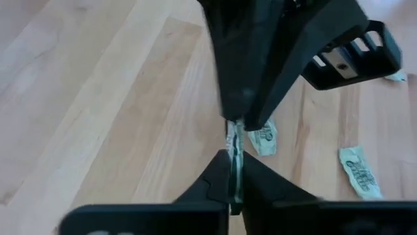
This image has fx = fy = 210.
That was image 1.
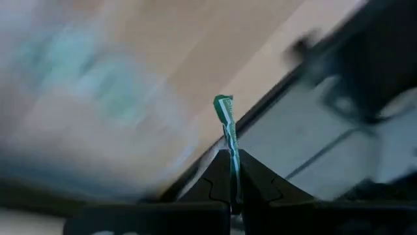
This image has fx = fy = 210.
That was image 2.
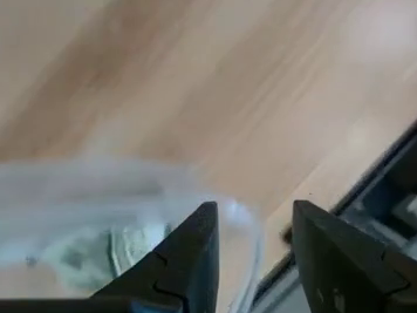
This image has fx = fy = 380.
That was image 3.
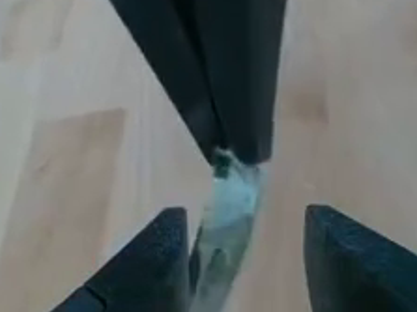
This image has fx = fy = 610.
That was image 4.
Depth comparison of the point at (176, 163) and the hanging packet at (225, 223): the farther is the point at (176, 163).
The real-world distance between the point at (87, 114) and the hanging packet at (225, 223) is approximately 7.5 inches.
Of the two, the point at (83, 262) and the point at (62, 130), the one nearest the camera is the point at (83, 262).
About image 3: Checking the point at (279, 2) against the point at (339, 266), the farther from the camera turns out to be the point at (279, 2).
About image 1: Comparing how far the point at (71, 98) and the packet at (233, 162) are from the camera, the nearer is the packet at (233, 162).
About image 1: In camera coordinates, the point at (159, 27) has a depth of 10.1 inches.
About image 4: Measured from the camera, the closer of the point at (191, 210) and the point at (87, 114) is the point at (191, 210).
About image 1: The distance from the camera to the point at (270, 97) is 3.4 inches.
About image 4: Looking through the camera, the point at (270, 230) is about 8.8 inches away.
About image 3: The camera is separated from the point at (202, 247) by 3.0 inches.
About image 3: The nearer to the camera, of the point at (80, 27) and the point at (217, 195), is the point at (80, 27).
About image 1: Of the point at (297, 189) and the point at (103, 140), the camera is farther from the point at (103, 140).
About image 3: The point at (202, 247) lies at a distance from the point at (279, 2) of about 4.2 inches.
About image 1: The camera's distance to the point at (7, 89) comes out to 8.0 inches.
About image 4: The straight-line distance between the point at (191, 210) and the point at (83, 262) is 1.8 inches.
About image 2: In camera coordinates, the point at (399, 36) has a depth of 7.7 inches.
